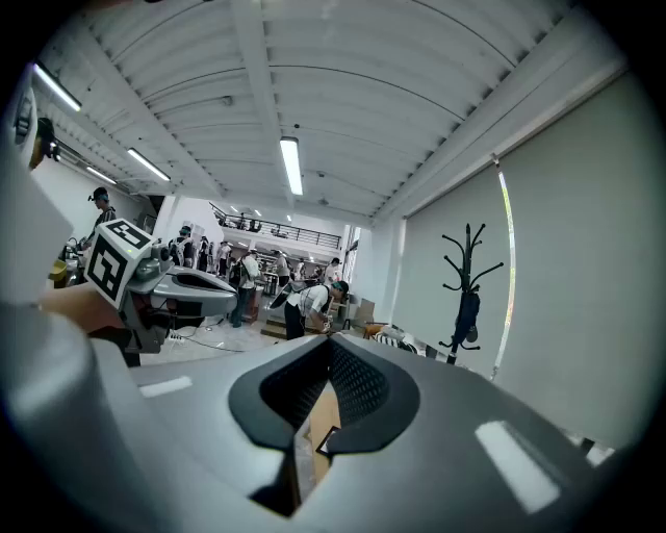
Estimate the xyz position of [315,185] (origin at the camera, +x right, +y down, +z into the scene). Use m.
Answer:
(-0.306, -1.374, 2.662)

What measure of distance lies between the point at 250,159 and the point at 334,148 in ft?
4.655

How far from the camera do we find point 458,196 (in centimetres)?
137.0

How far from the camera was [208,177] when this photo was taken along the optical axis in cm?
249.7

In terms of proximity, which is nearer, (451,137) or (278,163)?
(451,137)

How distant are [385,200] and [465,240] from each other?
1797 mm

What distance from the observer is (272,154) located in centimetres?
185.3

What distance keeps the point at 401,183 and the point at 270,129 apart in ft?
6.392

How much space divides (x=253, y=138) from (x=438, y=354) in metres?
3.509

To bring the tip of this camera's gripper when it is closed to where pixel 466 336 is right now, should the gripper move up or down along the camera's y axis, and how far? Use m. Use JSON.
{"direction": "down", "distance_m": 0.349}

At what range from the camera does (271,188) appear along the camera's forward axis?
2996 millimetres

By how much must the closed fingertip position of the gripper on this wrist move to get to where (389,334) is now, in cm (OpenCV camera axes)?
(63.5, 75.0, 148.3)

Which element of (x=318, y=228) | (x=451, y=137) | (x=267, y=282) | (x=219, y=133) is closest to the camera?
(x=451, y=137)

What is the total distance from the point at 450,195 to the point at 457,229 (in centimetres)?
47.2

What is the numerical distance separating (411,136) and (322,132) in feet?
3.266

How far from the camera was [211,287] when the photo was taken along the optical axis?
0.615 feet

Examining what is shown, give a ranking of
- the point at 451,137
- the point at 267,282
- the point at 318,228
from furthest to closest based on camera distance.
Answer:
the point at 318,228
the point at 267,282
the point at 451,137

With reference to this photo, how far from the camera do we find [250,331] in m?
2.544

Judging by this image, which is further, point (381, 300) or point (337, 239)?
point (337, 239)

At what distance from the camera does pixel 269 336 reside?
256.8 centimetres

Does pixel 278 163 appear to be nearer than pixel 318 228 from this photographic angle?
Yes

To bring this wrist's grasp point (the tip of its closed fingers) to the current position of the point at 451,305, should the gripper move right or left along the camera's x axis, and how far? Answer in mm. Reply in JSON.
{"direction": "right", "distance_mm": 1155}

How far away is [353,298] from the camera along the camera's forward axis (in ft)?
12.772

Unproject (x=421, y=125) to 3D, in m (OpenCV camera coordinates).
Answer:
(0.885, -1.357, 1.139)

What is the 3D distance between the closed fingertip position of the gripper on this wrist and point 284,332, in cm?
305.2

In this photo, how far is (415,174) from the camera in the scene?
1826 millimetres

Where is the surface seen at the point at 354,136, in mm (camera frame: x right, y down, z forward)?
(244, -1421, 1501)
